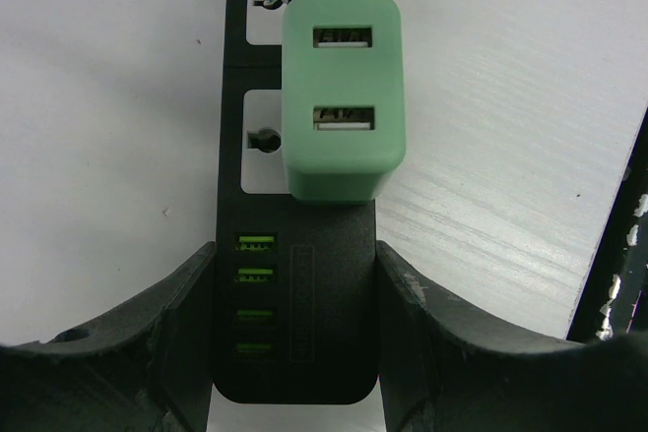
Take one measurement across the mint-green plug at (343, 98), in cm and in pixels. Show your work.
True size ≈ 2.5 cm
Opposite edges: (282, 98), (404, 98)
Size in the image = 404 - 282 = 122 px
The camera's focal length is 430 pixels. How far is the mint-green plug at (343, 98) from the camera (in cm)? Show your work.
Depth = focal length × true size / size in the image = 430 × 2.5 / 122 = 8.8 cm
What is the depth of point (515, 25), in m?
0.17
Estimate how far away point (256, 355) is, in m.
0.12
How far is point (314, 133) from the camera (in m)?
0.09
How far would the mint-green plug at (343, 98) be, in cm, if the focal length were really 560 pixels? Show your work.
Depth = focal length × true size / size in the image = 560 × 2.5 / 122 = 11.5 cm
